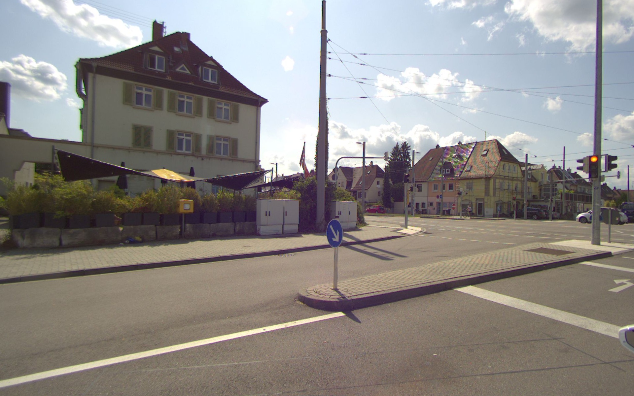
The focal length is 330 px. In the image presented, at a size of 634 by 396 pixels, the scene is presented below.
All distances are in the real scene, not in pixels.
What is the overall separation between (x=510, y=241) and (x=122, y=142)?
25.5m

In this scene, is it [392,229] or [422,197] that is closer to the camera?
[392,229]

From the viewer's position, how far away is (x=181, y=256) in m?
8.35

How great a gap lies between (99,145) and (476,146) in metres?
55.4

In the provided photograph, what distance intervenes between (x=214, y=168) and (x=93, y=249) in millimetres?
19411

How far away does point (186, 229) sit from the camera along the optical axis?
12.2 m

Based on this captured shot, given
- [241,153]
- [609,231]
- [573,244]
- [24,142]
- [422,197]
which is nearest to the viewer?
[573,244]

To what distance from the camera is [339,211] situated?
1735 centimetres

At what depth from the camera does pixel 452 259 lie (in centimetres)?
728

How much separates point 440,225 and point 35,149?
26.8 m

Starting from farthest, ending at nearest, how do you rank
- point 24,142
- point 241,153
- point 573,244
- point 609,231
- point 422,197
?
1. point 422,197
2. point 241,153
3. point 24,142
4. point 609,231
5. point 573,244

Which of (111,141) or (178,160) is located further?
(178,160)

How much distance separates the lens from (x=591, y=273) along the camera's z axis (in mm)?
6676

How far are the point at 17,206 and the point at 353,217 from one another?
1392 cm

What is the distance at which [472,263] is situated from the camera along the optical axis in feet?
22.7

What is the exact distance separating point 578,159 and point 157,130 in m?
26.3

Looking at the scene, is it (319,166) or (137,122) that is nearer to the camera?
(319,166)

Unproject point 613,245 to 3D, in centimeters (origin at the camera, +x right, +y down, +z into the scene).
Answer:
(971, 144, 1076)

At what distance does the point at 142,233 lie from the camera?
11.2 metres

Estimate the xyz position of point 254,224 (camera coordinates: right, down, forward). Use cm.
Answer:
(-283, 103, 1416)

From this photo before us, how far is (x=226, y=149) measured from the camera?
93.6ft

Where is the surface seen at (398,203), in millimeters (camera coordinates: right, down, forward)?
(16383, 574, 67718)

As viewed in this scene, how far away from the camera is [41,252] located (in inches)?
337
